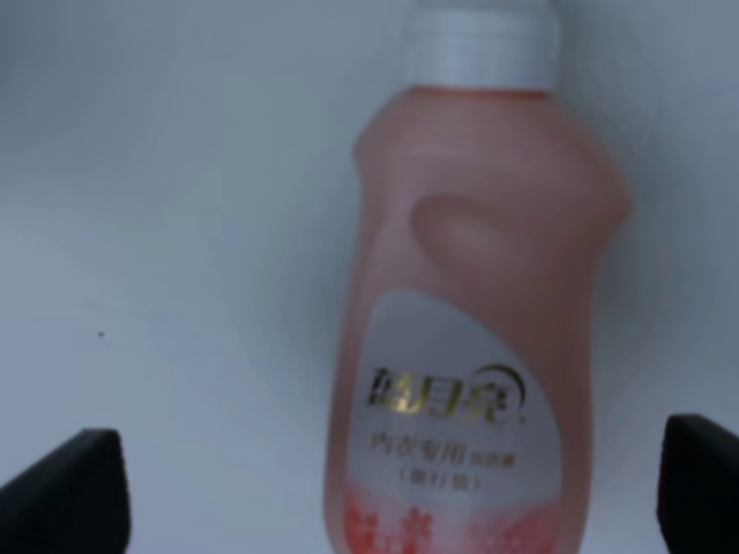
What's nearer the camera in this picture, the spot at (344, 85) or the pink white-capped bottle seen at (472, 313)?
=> pink white-capped bottle seen at (472, 313)
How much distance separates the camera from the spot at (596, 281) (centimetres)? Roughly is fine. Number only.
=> 16
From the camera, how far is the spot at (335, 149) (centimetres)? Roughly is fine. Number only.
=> 16
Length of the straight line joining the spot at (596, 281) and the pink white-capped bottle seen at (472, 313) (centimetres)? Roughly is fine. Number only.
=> 4
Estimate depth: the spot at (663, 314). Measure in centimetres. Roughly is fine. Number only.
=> 16
